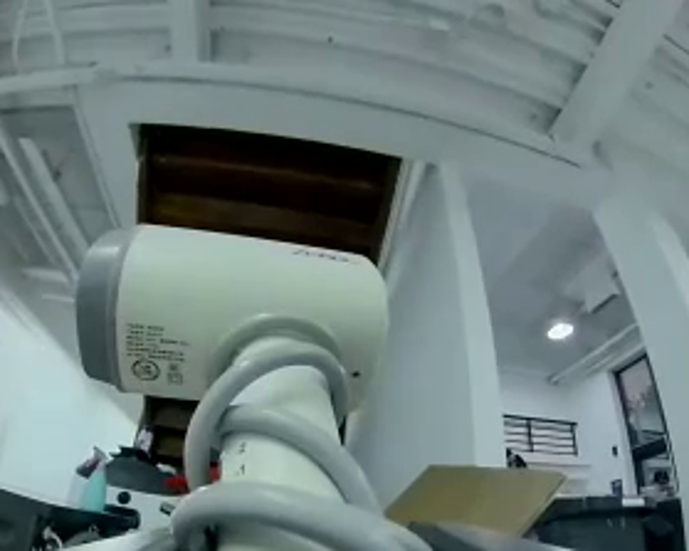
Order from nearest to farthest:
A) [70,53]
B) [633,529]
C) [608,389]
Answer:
[633,529] → [70,53] → [608,389]

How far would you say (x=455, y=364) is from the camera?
1.165m

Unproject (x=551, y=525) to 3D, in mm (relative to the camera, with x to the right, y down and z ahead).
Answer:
(615, 681, 854)

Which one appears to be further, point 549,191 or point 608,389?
point 608,389

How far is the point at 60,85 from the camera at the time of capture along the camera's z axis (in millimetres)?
1289

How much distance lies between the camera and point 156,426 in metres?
2.274

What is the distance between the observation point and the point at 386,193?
1901 millimetres

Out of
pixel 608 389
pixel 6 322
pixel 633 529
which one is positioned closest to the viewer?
pixel 633 529

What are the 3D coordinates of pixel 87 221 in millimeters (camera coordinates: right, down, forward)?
(-1730, -431, 2238)

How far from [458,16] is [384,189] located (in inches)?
33.41

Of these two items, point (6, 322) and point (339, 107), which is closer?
point (339, 107)

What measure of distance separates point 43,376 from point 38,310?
656 mm

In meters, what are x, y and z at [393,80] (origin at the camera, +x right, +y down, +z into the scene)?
(0.235, -0.905, 1.686)

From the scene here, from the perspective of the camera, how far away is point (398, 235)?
2.234 meters

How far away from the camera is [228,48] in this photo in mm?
1572

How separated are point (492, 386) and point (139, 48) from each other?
2022 mm

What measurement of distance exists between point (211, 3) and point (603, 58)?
1.665m

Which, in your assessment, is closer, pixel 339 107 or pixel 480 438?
pixel 480 438

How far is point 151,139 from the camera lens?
178.6 centimetres

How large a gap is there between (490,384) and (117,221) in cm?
215.1

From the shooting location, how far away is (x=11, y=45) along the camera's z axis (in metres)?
1.354

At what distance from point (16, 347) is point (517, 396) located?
24.295 ft

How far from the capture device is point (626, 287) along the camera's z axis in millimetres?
1507
